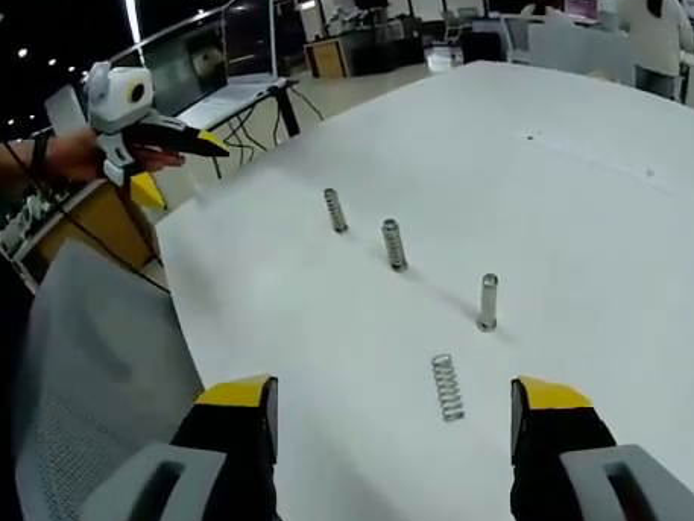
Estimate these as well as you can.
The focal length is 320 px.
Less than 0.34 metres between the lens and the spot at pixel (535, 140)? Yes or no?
no
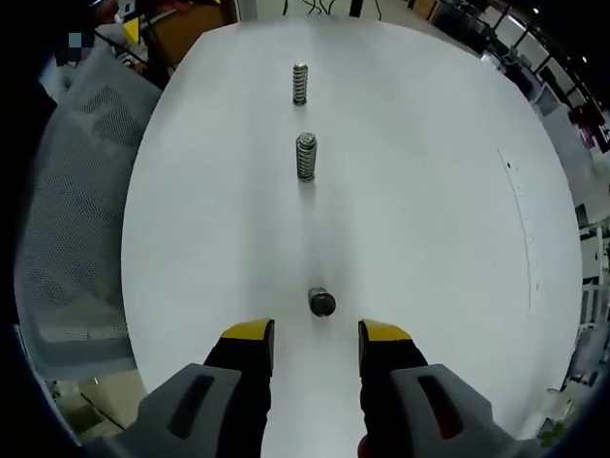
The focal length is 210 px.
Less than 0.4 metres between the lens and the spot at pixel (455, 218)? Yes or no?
yes
